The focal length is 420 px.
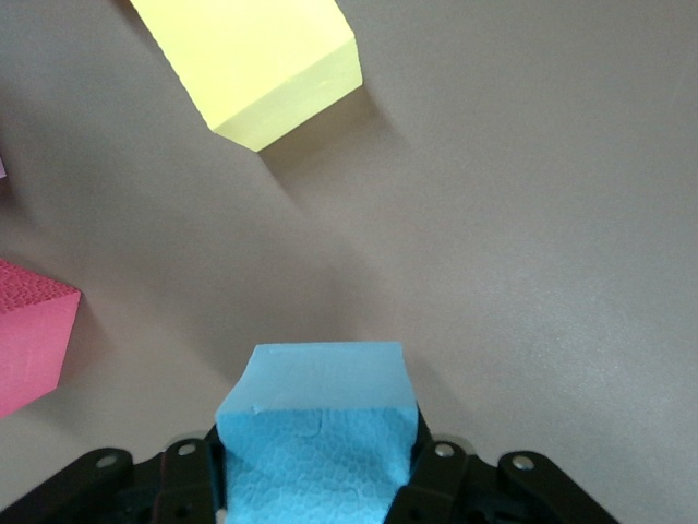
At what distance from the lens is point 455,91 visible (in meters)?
0.201

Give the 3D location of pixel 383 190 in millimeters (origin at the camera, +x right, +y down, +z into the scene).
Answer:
(15, -38, 209)

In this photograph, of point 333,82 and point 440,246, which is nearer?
point 333,82

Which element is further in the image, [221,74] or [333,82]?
[333,82]

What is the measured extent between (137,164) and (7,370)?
115 mm

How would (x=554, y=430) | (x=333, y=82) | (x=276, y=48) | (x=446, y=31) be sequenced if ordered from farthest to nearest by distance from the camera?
(x=554, y=430) > (x=446, y=31) > (x=333, y=82) > (x=276, y=48)

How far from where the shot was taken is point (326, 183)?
21.1cm

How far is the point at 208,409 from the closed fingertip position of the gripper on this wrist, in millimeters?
98

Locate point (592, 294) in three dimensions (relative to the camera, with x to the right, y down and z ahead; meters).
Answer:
(0.119, 0.014, 0.208)

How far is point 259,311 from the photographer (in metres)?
0.222

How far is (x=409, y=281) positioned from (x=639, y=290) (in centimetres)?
11.3

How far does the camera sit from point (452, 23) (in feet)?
0.645

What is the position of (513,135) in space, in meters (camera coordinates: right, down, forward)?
(0.077, -0.062, 0.201)

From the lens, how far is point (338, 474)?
0.117m

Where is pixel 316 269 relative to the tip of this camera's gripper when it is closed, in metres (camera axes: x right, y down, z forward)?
(-0.008, -0.061, 0.053)

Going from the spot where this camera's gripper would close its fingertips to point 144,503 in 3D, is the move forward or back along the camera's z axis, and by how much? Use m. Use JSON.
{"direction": "back", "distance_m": 0.060}

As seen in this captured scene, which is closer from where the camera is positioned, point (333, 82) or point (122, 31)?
point (333, 82)

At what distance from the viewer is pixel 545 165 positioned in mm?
202

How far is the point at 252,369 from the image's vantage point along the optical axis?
14.2cm

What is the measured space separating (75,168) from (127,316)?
0.082 m

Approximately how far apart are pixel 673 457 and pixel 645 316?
0.077 meters

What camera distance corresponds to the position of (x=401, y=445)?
11.7cm

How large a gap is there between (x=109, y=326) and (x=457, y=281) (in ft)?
0.619

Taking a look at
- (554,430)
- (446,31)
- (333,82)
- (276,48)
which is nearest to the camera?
(276,48)

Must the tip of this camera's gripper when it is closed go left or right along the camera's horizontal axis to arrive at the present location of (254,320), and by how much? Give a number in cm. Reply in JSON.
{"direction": "left", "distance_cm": 4.1}

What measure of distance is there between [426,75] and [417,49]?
0.043 feet

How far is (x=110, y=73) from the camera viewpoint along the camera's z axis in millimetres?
212
